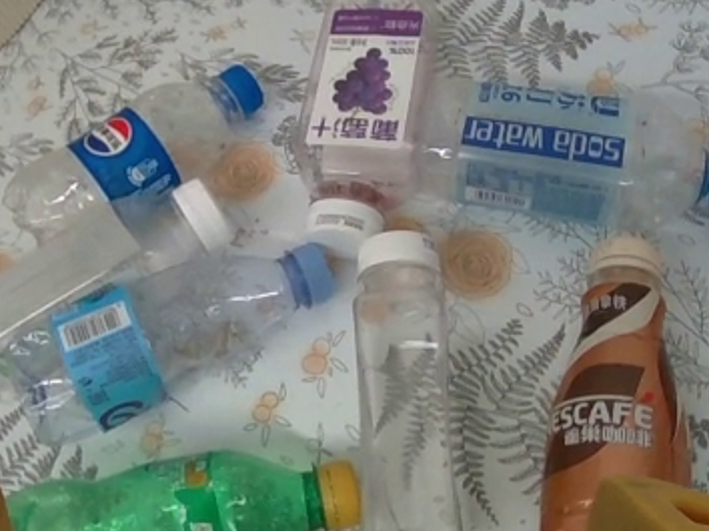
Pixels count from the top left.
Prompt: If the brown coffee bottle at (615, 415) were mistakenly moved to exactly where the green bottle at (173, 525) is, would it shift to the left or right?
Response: left

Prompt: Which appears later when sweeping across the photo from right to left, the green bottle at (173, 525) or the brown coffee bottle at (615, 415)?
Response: the green bottle

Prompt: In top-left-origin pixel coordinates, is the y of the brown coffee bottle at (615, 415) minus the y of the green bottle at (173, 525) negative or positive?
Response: negative

